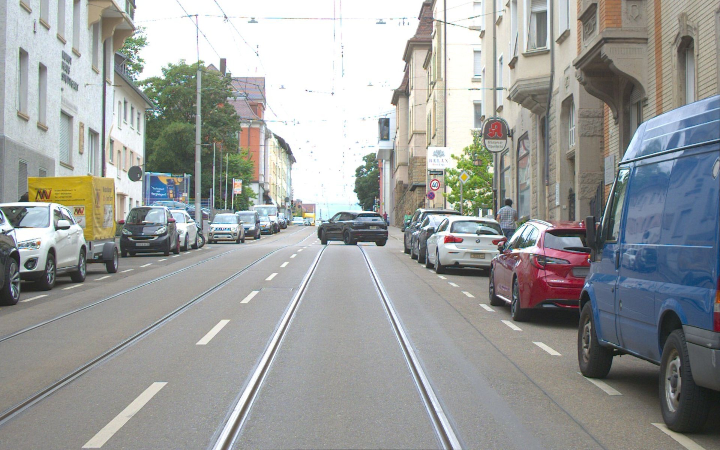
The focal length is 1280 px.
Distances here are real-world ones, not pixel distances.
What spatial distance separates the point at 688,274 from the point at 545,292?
27.3 feet

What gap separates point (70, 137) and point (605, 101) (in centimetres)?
1826

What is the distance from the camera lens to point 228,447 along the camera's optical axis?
325 inches

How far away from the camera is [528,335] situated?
1616 centimetres

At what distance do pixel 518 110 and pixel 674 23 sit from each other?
21638 millimetres

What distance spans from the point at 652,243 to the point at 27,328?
879 cm

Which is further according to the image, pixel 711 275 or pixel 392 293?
pixel 392 293

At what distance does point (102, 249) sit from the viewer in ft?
90.6

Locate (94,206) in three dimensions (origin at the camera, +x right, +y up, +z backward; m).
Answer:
(-5.66, 0.29, -27.61)

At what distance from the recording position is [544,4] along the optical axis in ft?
120

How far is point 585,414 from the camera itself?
382 inches

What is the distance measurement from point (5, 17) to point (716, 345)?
25159mm

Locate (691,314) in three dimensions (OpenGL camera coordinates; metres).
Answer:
(2.26, -0.63, -8.70)

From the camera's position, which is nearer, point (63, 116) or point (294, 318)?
point (294, 318)

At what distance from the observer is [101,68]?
4639cm

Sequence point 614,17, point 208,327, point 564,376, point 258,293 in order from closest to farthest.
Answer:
1. point 564,376
2. point 208,327
3. point 258,293
4. point 614,17

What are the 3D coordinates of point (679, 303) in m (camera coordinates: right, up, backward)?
(2.27, -0.58, -9.08)

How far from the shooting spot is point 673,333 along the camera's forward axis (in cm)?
928

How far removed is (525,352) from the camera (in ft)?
45.9

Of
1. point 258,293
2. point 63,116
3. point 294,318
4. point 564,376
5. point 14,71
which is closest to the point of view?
point 564,376

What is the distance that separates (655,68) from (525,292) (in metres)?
7.99

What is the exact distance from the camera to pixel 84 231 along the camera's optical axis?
24.8 m
